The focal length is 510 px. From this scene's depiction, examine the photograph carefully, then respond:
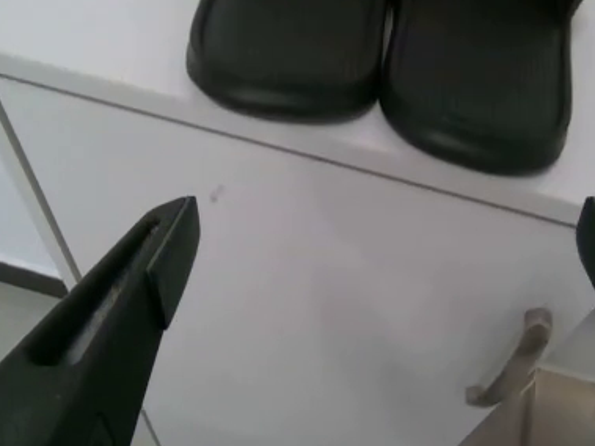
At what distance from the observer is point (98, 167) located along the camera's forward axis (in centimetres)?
28.5

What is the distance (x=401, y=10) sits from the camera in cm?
24.7

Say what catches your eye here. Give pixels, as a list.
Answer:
- slim curved metal handle [517, 366]

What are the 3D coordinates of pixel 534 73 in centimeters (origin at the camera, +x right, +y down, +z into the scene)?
(10.7, -6.8, 22.3)

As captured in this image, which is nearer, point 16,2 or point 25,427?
point 25,427

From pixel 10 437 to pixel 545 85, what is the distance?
0.745ft

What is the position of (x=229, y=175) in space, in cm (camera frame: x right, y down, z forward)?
(-3.2, -2.3, 25.5)

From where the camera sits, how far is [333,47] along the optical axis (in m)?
0.227

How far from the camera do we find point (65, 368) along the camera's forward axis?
0.077 meters

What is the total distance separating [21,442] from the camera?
6.6 cm

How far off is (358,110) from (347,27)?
42 millimetres

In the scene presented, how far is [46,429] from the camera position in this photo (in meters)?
0.068

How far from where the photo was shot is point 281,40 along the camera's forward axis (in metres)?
0.228

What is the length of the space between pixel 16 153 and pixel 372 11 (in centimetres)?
20.1

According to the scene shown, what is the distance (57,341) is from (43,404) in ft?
0.046

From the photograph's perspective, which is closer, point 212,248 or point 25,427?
point 25,427

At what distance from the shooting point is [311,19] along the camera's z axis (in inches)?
9.31
